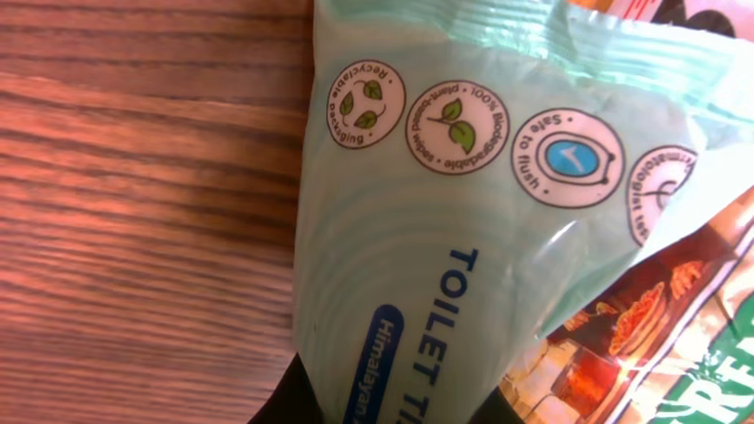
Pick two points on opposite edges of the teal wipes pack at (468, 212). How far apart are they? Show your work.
Physical size ≈ 9.1 cm
Endpoints: (299, 212), (715, 212)
Size in pixels = 715 − 299 = 416 px
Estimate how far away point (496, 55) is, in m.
0.071
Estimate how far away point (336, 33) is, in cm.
7.2
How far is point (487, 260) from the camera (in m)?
0.062
